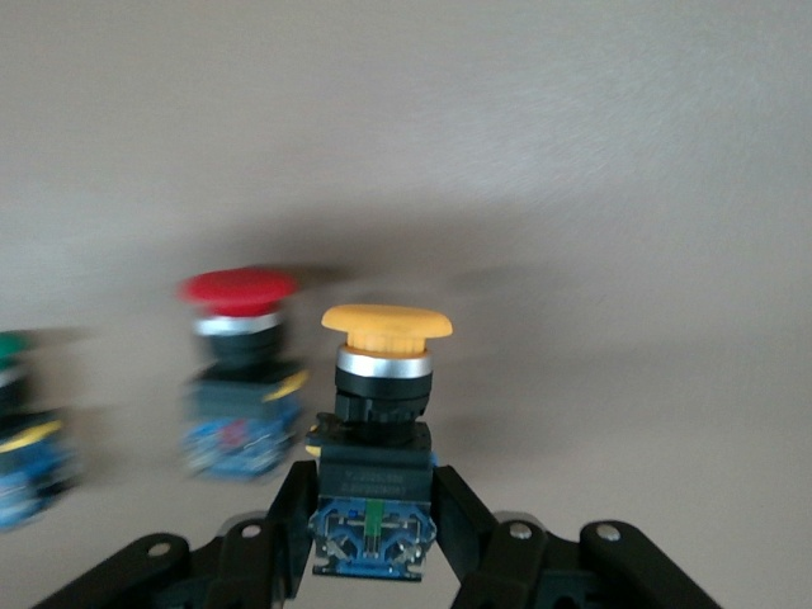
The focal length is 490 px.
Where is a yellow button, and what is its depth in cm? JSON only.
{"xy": [378, 329], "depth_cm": 14.4}
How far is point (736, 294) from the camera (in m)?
0.20
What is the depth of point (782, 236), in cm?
18.9
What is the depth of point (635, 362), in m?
0.20
